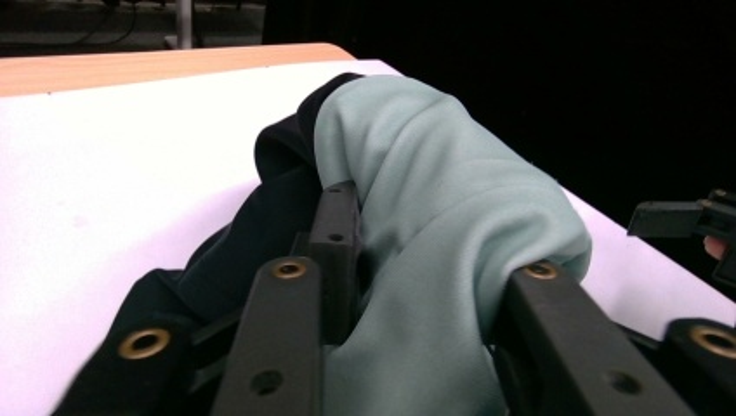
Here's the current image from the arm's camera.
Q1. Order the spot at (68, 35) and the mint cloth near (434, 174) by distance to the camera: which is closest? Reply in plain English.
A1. The mint cloth near (434, 174) is nearer.

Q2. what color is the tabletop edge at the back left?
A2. light orange-brown

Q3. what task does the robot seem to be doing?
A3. handling fabric, maybe folding it

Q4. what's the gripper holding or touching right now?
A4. a pale green and black cloth

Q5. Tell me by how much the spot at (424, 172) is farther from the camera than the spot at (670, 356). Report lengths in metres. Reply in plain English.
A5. Just about 0.036 m.

